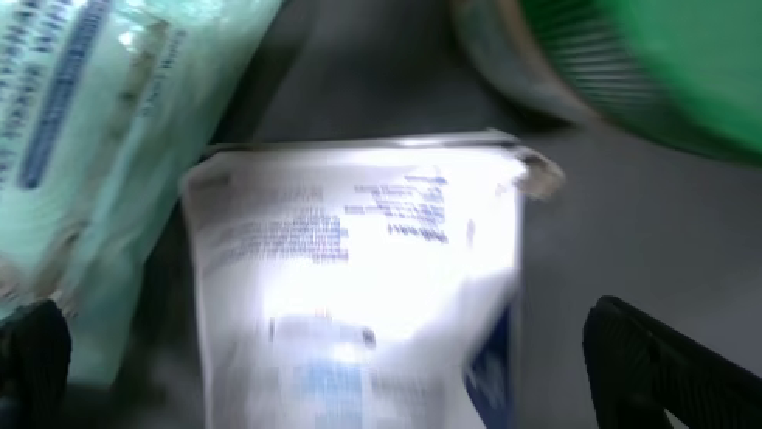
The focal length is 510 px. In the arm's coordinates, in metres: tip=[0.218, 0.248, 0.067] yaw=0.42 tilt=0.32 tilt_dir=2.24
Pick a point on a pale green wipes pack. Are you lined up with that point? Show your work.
Pale green wipes pack: pixel (104, 8)
Where the gripper would land: (338, 248)
Offset right in the image ≈ -0.049 m
Offset up in the image ≈ 0.061 m
Image right, in the arm's axes = (cos(yaw), sin(yaw)) = (cos(0.42), sin(0.42)) = (0.913, 0.408)
Image up, in the arm's axes = (-sin(yaw), cos(yaw)) = (-0.408, 0.913)
Move = offset right × image right + offset up × image up = -0.049 × (0.913, 0.408) + 0.061 × (-0.408, 0.913) = (-0.070, 0.036) m
Goal = tip + move = (0.218, 0.248) + (-0.070, 0.036) = (0.148, 0.284) m
Length of the move = √((-0.070)² + 0.036²) = 0.079 m
Lined up (within 0.02 m)? 0.079 ≥ 0.02, so no
